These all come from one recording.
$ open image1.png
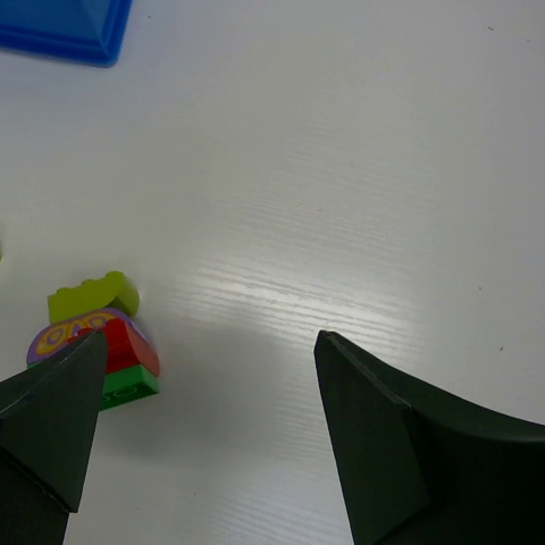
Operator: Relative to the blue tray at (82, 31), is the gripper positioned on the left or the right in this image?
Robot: Right.
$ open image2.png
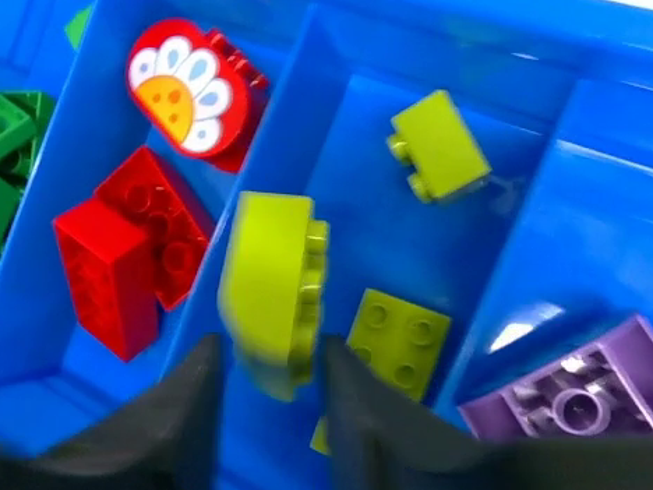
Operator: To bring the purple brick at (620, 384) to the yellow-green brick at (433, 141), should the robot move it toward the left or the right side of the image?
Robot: Left.
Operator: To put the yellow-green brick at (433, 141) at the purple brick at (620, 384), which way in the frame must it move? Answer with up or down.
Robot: Down.
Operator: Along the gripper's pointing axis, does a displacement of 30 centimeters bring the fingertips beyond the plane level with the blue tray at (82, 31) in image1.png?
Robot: Yes.
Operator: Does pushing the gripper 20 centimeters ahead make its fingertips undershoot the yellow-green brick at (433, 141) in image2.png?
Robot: No.
